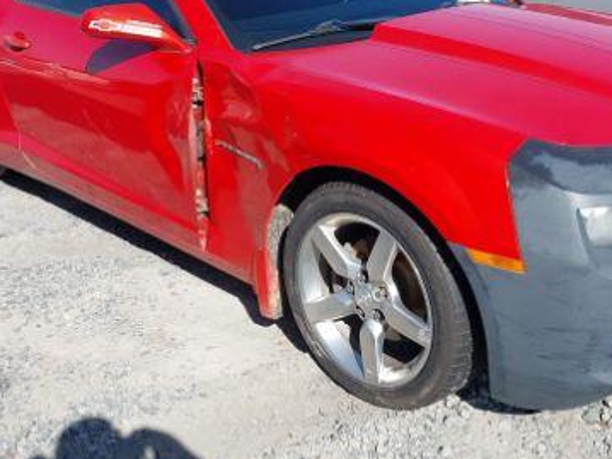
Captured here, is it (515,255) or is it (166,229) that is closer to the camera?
(515,255)

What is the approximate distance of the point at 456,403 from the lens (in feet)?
10.0

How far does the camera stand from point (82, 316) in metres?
3.75

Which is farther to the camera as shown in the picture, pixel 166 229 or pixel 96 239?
pixel 96 239

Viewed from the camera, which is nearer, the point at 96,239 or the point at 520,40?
the point at 520,40

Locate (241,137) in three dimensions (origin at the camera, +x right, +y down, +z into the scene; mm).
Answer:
(-220, -315, 3134)

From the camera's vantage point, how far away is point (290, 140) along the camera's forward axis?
293 cm

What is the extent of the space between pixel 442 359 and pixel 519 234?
1.68 ft

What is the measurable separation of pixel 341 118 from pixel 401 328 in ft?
2.19

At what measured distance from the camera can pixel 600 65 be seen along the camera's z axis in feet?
9.55

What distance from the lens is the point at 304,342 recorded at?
3.46 m

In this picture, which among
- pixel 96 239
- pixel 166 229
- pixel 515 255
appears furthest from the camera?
pixel 96 239

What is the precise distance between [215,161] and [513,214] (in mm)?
1276

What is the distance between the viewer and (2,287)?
4.04 m

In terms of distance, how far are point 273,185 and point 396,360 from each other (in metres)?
0.71

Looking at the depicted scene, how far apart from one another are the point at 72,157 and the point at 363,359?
1771 millimetres

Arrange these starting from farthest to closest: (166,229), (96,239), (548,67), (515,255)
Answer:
(96,239) > (166,229) > (548,67) > (515,255)

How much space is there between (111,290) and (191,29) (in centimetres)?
123

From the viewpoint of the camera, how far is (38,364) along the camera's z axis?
3.41 metres

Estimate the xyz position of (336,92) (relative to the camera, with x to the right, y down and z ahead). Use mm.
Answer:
(95, -422, 2821)

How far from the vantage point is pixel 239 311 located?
3730mm

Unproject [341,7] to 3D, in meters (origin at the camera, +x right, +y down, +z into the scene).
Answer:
(0.14, -0.86, 3.52)

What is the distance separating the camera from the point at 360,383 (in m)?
3.02
